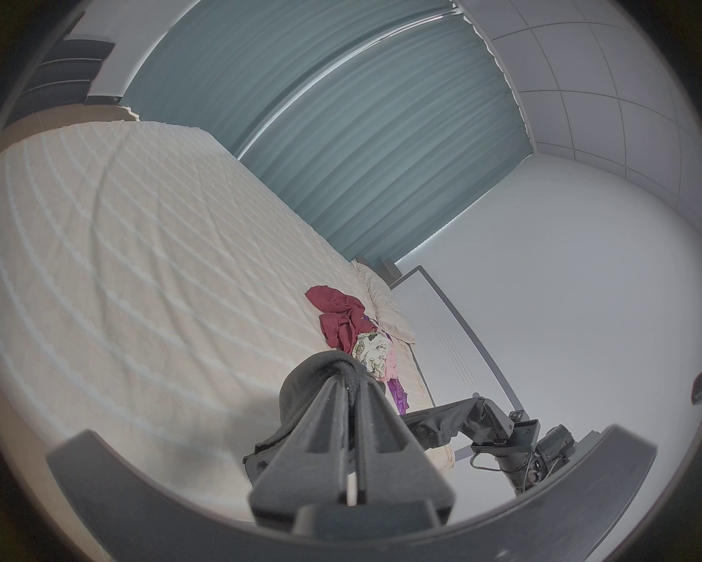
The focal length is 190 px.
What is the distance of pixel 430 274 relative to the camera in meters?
1.630

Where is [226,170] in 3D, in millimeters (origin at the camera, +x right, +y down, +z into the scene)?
(-641, -572, 796)

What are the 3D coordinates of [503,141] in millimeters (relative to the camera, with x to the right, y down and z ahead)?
(1620, -1462, 1361)

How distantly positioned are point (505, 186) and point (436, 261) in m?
1.198

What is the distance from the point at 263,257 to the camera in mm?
648

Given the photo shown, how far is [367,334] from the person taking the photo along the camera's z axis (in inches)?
27.41

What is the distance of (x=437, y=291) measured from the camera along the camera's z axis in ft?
4.775

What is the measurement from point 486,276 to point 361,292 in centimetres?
96.2

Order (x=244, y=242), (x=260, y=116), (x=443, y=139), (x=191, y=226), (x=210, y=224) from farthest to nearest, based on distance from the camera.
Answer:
(x=443, y=139) → (x=260, y=116) → (x=244, y=242) → (x=210, y=224) → (x=191, y=226)

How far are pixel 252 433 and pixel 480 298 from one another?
1451mm

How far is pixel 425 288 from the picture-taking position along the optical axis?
1548 millimetres

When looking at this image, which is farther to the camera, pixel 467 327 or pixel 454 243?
pixel 454 243

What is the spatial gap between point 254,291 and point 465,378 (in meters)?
1.189

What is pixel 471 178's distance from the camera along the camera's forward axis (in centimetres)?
160.0

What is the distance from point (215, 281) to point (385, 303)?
1.045 meters

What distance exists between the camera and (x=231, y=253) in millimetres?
517

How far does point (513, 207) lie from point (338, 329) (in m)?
1.915

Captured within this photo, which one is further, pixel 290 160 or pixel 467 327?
pixel 290 160

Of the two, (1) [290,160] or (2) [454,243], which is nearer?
(1) [290,160]

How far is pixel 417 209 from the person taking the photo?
1755mm

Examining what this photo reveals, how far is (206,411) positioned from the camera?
222 millimetres

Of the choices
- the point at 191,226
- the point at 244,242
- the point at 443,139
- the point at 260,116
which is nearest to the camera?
the point at 191,226

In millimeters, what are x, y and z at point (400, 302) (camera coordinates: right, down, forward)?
(447, 197, 1634)
